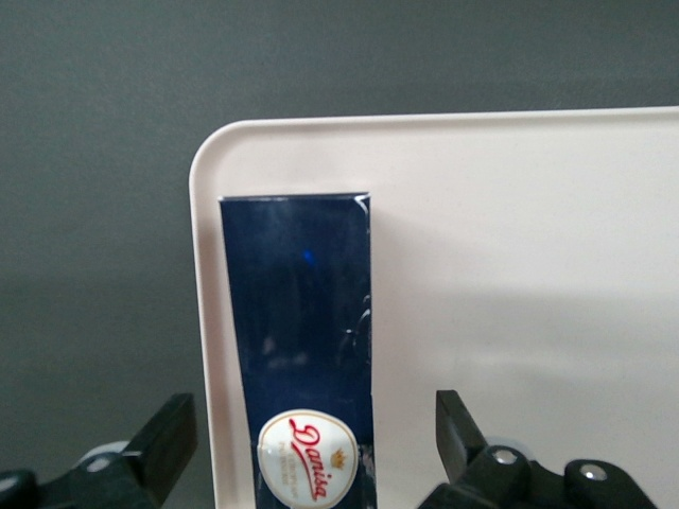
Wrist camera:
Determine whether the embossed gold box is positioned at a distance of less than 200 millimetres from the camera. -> I don't see an embossed gold box.
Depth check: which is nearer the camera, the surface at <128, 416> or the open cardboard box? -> No open cardboard box in view, so I can't say.
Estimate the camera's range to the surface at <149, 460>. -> 115 millimetres.
